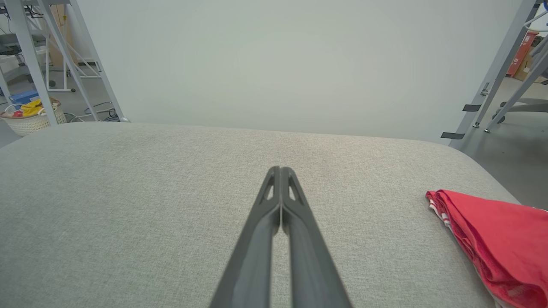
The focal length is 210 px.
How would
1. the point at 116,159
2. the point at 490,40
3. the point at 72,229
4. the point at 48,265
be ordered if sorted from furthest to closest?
the point at 490,40, the point at 116,159, the point at 72,229, the point at 48,265

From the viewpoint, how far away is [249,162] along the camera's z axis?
1.229 ft

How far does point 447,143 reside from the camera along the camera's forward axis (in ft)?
2.14

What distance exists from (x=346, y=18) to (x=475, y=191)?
1.520 feet

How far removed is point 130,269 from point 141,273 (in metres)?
0.01

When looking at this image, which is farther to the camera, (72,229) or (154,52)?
(154,52)

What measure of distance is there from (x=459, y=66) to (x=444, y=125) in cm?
17.7

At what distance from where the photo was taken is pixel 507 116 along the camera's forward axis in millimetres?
1537

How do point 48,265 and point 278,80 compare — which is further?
point 278,80

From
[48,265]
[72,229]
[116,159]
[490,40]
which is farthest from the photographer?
[490,40]

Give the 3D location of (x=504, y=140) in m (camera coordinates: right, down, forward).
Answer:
(1.518, -0.083, 1.307)

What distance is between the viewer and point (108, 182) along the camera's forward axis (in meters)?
0.33

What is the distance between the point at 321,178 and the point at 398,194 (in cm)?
11.7

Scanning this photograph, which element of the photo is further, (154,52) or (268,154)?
(154,52)

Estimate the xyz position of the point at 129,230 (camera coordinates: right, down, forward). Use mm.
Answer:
(-183, 99, 261)

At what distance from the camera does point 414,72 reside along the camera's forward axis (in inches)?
21.75

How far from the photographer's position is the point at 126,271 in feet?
0.73

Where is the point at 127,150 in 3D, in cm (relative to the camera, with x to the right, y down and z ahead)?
(-28.7, -0.5, 40.6)

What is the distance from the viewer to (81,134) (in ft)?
1.55

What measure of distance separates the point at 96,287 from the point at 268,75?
587 mm

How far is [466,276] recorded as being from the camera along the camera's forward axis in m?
0.22

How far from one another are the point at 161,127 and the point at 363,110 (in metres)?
0.57

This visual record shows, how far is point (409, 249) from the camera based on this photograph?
243mm
